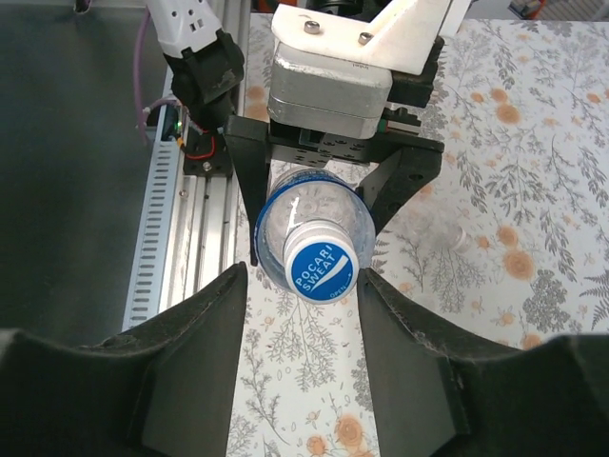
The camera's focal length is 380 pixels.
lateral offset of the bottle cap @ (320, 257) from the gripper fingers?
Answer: right by 0.7 centimetres
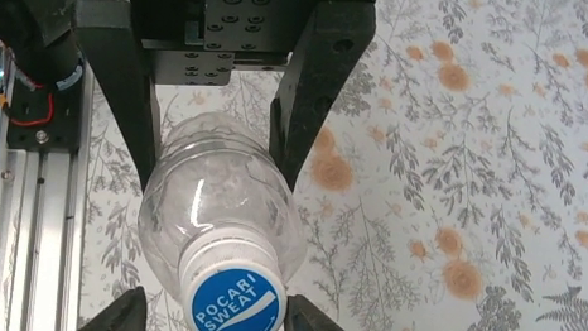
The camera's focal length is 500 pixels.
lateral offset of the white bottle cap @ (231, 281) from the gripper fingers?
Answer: right by 0.5 centimetres
